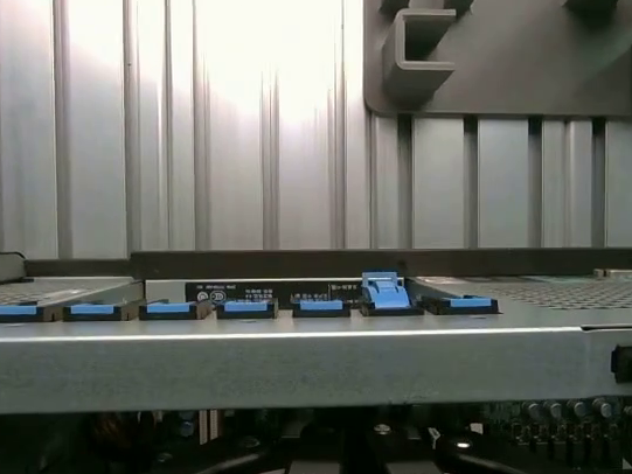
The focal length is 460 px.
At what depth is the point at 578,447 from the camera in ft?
0.823

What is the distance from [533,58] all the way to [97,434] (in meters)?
0.298

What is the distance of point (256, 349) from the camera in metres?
0.100

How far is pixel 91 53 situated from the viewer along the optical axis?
26.6cm

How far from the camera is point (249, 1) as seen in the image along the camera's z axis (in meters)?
0.271

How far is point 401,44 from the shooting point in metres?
0.229

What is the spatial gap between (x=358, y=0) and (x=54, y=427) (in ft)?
0.866

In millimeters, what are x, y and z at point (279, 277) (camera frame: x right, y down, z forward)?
(-20, 23, 256)

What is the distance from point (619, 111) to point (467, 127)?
92 millimetres

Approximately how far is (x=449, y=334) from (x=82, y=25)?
273 mm

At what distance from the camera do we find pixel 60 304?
127 millimetres

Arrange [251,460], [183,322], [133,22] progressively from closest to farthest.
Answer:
[251,460] → [183,322] → [133,22]

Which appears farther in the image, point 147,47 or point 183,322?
point 147,47

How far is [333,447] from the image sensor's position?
10.0cm

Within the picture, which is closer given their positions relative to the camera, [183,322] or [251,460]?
[251,460]

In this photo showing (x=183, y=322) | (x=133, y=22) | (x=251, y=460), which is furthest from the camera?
(x=133, y=22)

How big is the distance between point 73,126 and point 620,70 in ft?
1.061

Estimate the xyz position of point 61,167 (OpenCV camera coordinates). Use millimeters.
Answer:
(-146, -40, 265)

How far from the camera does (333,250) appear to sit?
26.0 centimetres

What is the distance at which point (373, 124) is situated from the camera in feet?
0.893

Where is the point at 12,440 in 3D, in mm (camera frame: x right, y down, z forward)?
(-96, 64, 141)

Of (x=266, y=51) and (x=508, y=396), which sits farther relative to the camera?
(x=266, y=51)

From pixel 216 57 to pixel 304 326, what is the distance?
211 millimetres
